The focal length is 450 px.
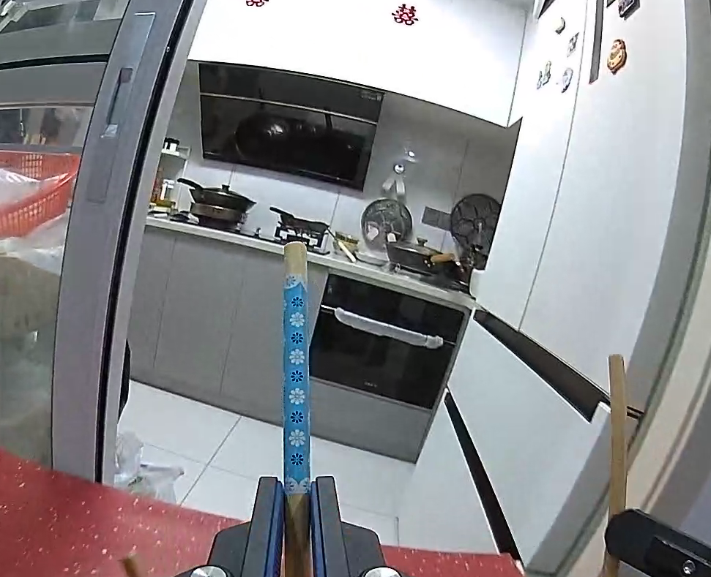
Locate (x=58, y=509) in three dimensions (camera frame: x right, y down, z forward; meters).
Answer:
(-0.323, 0.231, 0.371)

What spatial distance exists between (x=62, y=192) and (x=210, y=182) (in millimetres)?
1902

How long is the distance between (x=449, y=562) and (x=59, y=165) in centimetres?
69.8

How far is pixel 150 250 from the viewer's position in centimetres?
185.9

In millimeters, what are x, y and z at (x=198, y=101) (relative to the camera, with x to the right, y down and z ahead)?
(-798, -1043, 2189)

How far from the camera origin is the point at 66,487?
41.2 centimetres

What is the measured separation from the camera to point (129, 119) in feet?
1.322

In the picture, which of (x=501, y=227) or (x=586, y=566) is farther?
(x=501, y=227)

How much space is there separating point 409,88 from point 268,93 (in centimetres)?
66.6

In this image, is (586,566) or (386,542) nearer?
(586,566)

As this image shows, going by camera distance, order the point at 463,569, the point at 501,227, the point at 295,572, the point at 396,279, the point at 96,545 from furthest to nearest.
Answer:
the point at 396,279
the point at 501,227
the point at 463,569
the point at 96,545
the point at 295,572

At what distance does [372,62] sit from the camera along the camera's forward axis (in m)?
1.840

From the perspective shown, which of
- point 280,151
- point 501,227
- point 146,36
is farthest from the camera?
point 280,151

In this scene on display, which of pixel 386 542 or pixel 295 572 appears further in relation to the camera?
pixel 386 542

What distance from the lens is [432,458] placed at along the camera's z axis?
126.6 centimetres

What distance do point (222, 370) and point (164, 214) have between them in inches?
31.17

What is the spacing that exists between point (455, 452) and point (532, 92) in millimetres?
1089

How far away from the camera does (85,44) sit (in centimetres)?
39.5

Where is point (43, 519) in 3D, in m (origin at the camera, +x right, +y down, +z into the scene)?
(-0.328, 0.233, 0.345)

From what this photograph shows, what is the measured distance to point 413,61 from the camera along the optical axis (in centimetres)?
183.0

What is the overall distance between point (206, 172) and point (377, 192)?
904 mm

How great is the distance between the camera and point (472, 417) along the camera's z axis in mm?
1059

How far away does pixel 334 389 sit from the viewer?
188.6cm
